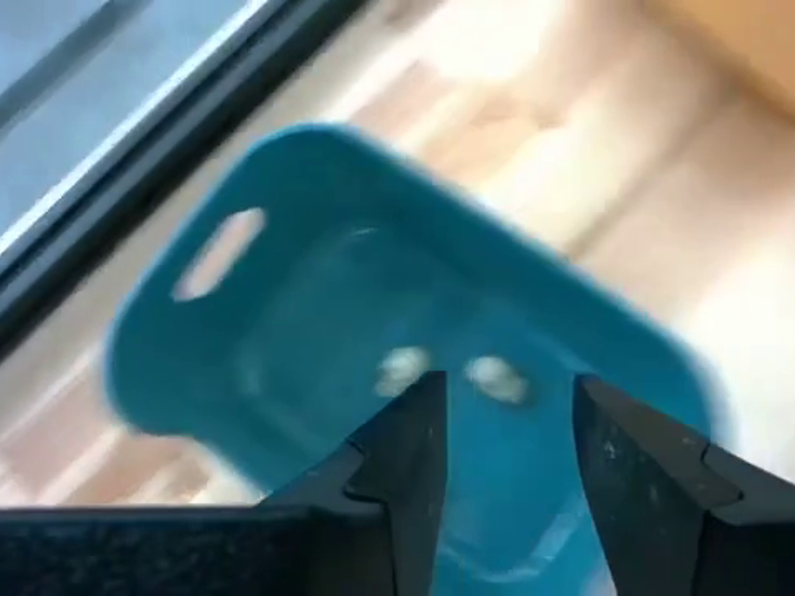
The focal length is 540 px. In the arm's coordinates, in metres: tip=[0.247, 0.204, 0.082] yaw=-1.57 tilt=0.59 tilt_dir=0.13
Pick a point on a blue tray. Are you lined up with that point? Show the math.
Blue tray: pixel (302, 264)
Spot straight below the gripper: (512, 411)
Error right in the image ≈ -0.077 m
Error up in the image ≈ 0.053 m
Image right, in the arm's axes = (cos(yaw), sin(yaw)) = (cos(-1.57), sin(-1.57)) = (0.001, -1.000)
Image up, in the arm's axes = (-sin(yaw), cos(yaw)) = (1.000, 0.001)
Move = error right · image right + error up · image up = -0.077 · (0.001, -1.000) + 0.053 · (1.000, 0.001) = (0.053, 0.077) m
New position = tip + move = (0.247, 0.204) + (0.053, 0.077) = (0.300, 0.281) m
Distance to move = √(0.053² + 0.077²) = 0.093 m
Lined up (within 0.02 m)? 0.093 ≥ 0.02, so no
